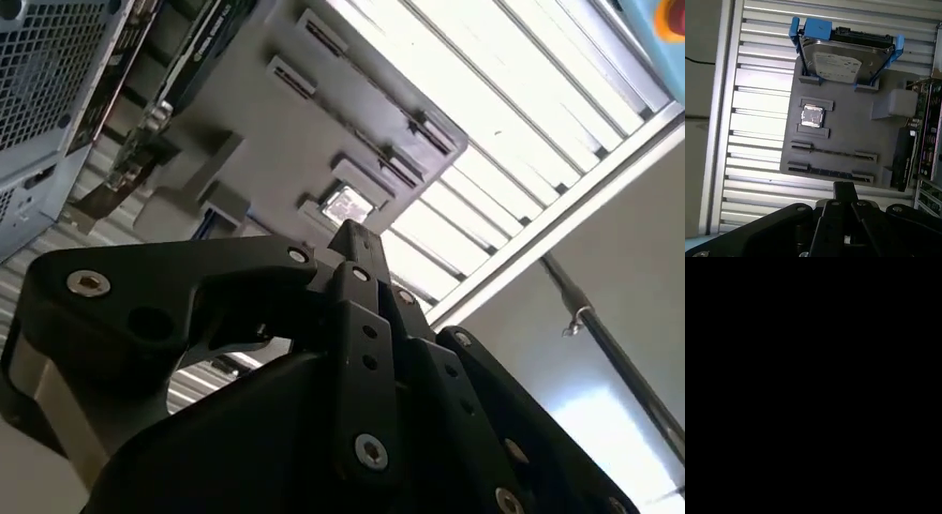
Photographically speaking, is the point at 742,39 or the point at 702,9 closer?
the point at 742,39

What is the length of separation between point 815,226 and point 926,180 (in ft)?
0.915

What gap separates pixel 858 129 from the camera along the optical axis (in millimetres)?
360

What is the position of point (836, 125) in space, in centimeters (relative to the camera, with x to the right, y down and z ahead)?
(3.9, -0.5, 36.2)

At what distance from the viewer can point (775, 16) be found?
1.232 feet

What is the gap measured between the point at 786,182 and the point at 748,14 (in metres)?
0.304

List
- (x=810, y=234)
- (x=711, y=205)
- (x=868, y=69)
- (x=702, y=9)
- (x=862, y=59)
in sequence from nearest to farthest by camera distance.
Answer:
(x=810, y=234) → (x=862, y=59) → (x=868, y=69) → (x=711, y=205) → (x=702, y=9)

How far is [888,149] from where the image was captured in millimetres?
357

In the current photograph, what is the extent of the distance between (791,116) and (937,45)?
0.280 m

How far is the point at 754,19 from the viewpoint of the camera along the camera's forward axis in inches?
14.95

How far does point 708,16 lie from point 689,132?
2.104 feet

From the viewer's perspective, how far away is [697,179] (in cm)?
122.5

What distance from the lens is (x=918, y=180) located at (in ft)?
1.149

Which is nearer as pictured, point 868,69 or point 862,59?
point 862,59

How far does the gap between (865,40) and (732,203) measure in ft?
1.128

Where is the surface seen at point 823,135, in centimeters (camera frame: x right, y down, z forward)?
(1.8, 1.2, 35.5)

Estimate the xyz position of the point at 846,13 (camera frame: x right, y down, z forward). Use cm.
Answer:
(5.8, -20.2, 36.8)

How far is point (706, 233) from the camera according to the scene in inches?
15.07

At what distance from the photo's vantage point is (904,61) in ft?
1.188

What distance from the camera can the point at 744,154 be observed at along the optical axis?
383mm

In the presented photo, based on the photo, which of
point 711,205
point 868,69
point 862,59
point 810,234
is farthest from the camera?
point 711,205

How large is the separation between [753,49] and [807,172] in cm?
23.4
